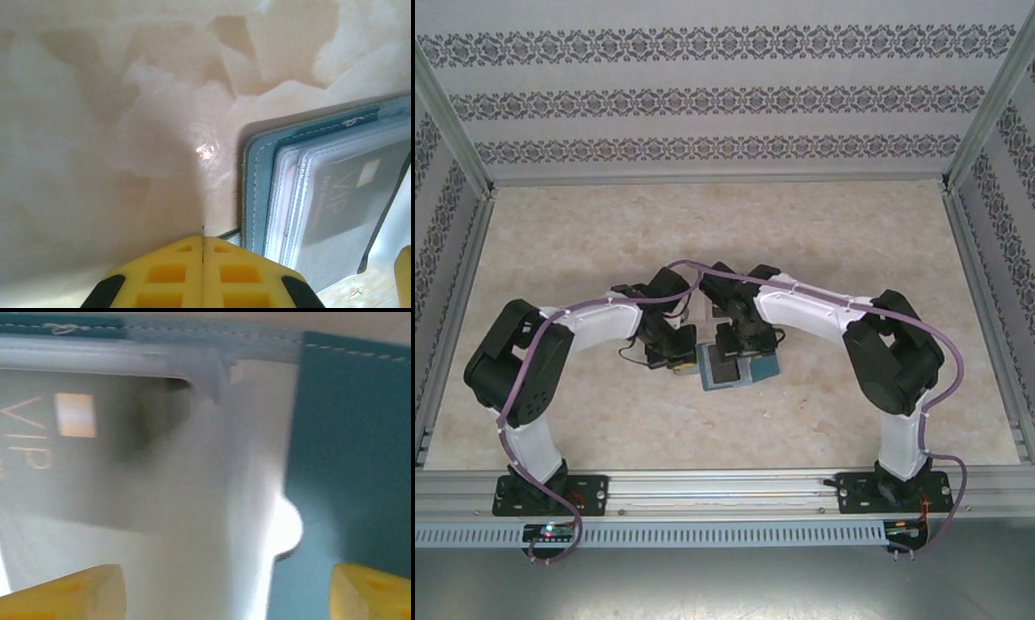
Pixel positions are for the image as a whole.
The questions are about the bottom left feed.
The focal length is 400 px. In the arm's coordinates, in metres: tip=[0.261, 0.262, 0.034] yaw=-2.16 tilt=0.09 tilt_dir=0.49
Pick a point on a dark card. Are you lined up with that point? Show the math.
Dark card: pixel (73, 443)
Where the gripper would land: (233, 524)
Offset right in the image ≈ -0.043 m
Offset up in the image ≈ 0.024 m
Image right, in the arm's axes = (cos(yaw), sin(yaw)) = (cos(-2.16), sin(-2.16)) = (-0.556, -0.831)
Image up, in the arm's axes = (-sin(yaw), cos(yaw)) = (0.831, -0.556)
Move = offset right * image right + offset up * image up = -0.043 * (-0.556, -0.831) + 0.024 * (0.831, -0.556) = (0.044, 0.022) m
Target = tip + move = (0.261, 0.262) + (0.044, 0.022) = (0.305, 0.284) m
Length of the move = sqrt(0.044^2 + 0.022^2) = 0.049 m
Lined up (within 0.02 m)? 0.049 >= 0.02, so no
